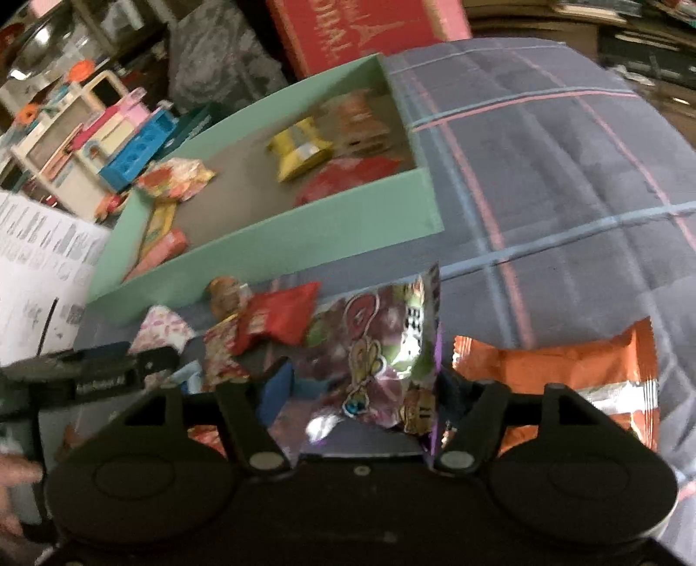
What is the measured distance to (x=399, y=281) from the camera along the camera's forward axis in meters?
0.208

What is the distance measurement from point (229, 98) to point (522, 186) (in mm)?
1029

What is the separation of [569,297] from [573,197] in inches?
3.19

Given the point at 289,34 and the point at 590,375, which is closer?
the point at 590,375

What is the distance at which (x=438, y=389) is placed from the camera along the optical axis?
0.109 metres

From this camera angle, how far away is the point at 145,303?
271mm

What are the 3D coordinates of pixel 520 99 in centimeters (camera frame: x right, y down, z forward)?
(16.1, -18.9, 25.7)

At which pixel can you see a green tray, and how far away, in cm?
(304,234), 21.1 cm

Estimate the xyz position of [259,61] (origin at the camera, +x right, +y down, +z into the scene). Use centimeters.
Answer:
(-29.1, -64.8, 72.7)

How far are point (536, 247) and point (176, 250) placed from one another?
1.147ft

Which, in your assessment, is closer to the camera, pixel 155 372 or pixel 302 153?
pixel 155 372

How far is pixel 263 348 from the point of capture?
221 mm

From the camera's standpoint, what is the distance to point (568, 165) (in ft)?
0.658

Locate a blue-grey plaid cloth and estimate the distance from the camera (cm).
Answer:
[543, 182], 20.2 cm

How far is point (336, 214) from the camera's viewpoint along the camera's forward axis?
7.78 inches

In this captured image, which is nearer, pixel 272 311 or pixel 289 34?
pixel 272 311

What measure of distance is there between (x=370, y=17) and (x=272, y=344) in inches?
22.11

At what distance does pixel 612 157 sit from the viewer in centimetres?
18.9

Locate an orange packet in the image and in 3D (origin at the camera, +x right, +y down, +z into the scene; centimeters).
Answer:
(566,369), at (9.3, 3.7, 12.1)

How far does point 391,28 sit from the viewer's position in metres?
0.432
